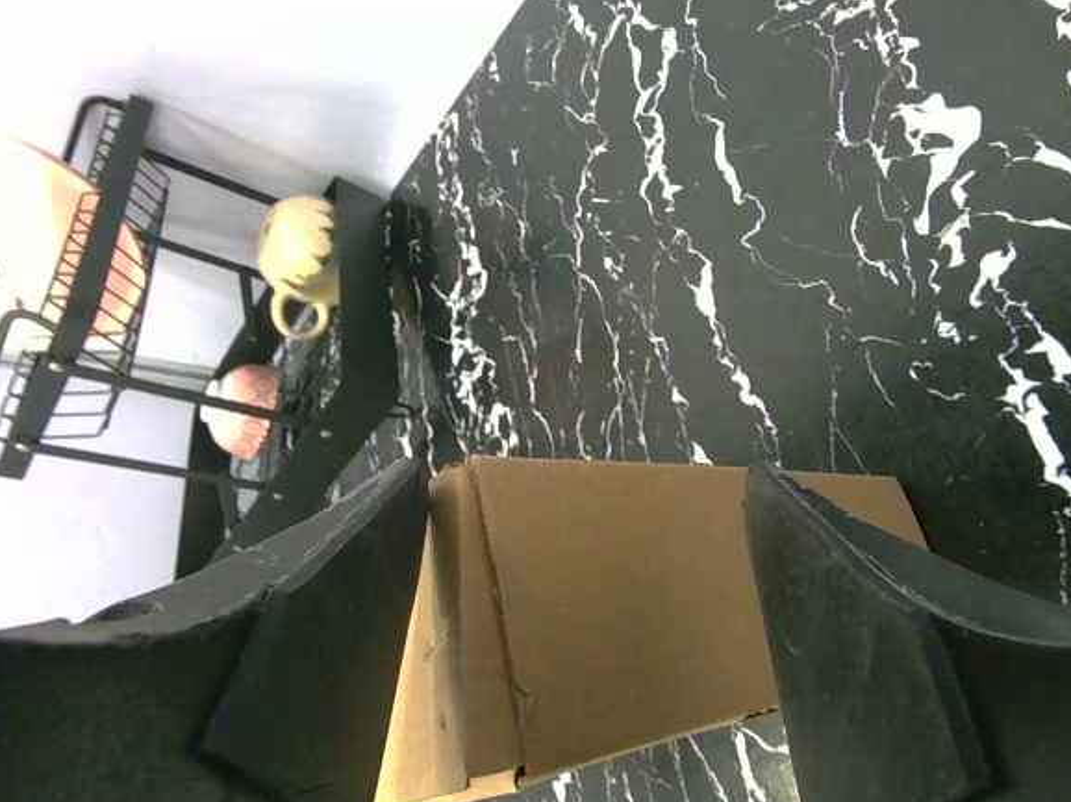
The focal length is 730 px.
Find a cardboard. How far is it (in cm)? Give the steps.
Location: (588, 626)
Edge pixels: (532, 460), (577, 765)
Size in pixels = √((577 - 532)² + (765 - 460)²) = 308 px
Physical size ≈ 5.9 cm
Distance from the camera = focal length × physical size / size in pixels = 730 × 5.9 / 308 = 14.0 cm
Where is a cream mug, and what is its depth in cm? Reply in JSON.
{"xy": [295, 249], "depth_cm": 65.9}
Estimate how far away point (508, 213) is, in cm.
52.7
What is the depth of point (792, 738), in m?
0.118
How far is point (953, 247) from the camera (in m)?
0.265
